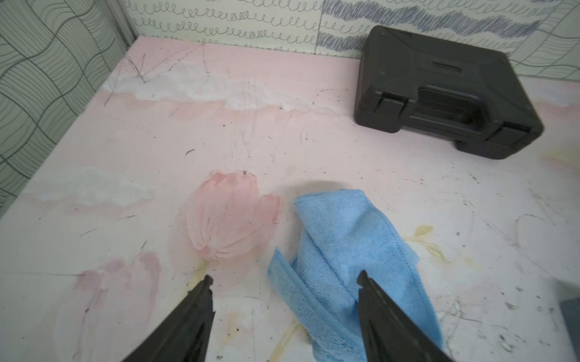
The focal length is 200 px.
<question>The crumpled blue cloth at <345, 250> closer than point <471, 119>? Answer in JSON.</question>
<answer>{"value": true}</answer>
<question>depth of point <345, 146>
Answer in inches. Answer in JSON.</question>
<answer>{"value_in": 12}</answer>
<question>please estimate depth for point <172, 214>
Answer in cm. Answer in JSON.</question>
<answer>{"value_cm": 24}</answer>
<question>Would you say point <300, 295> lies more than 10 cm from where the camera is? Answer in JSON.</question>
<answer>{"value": true}</answer>
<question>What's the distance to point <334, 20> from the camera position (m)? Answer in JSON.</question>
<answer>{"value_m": 0.39}</answer>
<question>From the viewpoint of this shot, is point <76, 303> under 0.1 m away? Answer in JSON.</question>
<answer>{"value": false}</answer>
